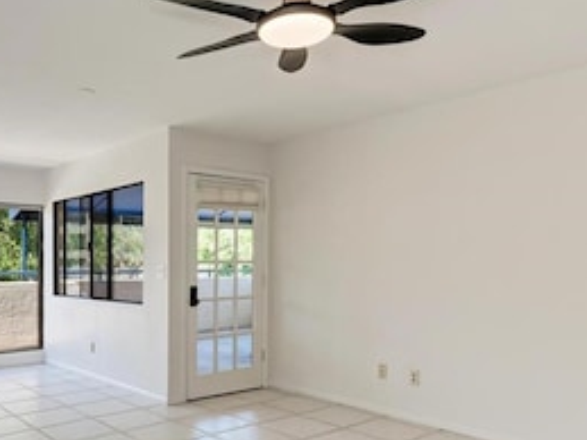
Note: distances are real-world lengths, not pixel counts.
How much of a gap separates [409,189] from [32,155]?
13.0 feet

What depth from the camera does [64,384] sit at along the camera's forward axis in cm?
541

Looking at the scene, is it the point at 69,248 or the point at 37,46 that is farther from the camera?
the point at 69,248

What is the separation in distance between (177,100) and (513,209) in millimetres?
2477

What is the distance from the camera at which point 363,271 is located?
16.4 ft

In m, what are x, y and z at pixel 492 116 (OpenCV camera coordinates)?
(1.32, -0.70, 4.36)

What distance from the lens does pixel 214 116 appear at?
4.64 meters

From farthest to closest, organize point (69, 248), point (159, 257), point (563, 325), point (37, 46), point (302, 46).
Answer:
point (69, 248), point (159, 257), point (563, 325), point (37, 46), point (302, 46)

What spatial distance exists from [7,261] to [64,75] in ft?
13.8

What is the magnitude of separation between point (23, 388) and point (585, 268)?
15.9ft

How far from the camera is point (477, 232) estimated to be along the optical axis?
4.40m

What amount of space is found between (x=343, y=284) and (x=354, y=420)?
118 cm

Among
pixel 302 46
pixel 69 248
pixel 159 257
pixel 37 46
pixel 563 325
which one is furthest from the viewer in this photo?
pixel 69 248

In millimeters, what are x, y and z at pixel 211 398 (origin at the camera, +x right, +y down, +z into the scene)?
(-802, 1676, 5081)

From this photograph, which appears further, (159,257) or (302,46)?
(159,257)

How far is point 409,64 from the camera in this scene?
3.74 meters

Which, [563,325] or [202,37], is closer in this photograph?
[202,37]

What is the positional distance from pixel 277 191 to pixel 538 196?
2395 mm

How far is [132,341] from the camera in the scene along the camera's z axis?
5265 mm

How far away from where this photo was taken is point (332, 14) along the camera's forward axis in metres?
2.21

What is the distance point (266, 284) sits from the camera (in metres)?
5.67

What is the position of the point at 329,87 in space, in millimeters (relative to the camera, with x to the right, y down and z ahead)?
(192, -902, 4082)

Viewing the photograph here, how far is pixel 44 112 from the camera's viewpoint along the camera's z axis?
13.8 ft
